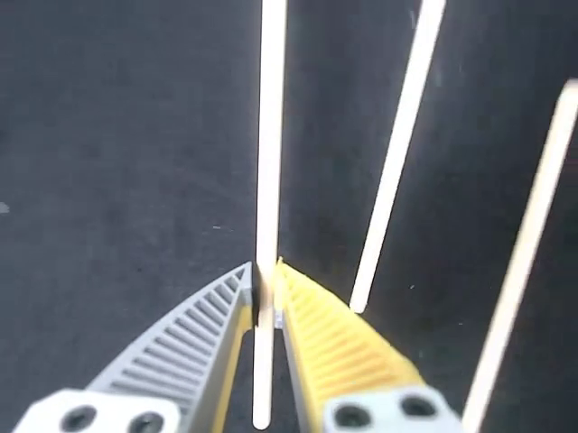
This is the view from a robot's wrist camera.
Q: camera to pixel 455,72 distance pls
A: 12.8 cm
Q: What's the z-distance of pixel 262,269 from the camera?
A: 13.0 cm
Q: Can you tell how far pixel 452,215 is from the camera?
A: 13.8 cm
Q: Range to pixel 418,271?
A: 14.3 cm
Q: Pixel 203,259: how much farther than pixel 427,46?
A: 2.5 cm
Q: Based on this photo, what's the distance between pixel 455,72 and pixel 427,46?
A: 1.2 cm
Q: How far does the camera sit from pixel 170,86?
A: 13.8 cm
